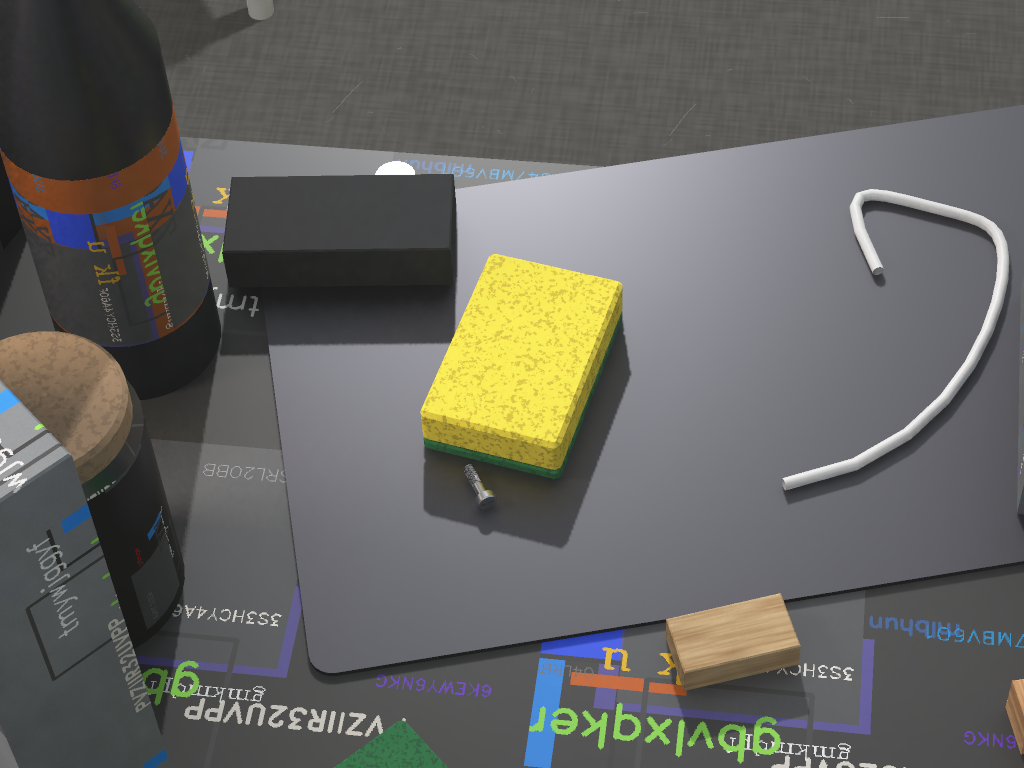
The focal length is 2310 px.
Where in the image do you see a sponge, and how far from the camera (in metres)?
[523,366], 1.048 metres

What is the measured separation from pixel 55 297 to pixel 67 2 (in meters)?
0.169

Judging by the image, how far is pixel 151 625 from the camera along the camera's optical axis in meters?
0.988

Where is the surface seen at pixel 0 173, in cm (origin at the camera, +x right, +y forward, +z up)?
(-24.7, 111.6, 10.2)

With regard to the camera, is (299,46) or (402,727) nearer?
(402,727)

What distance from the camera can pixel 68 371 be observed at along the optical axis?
0.919m

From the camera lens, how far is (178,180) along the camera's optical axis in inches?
39.53

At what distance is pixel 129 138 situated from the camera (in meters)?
0.957

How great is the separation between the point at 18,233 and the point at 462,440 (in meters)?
0.268

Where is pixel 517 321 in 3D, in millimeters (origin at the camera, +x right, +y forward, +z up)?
(3, 1064, 29)

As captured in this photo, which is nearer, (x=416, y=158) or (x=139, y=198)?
(x=139, y=198)

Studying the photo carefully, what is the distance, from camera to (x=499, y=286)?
1.078 meters

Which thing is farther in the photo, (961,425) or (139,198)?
(961,425)

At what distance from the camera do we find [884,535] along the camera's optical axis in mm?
1015

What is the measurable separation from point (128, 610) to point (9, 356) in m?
0.122

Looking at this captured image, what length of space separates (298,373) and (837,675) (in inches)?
11.44

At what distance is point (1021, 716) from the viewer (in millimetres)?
939

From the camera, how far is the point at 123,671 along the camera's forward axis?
0.809m
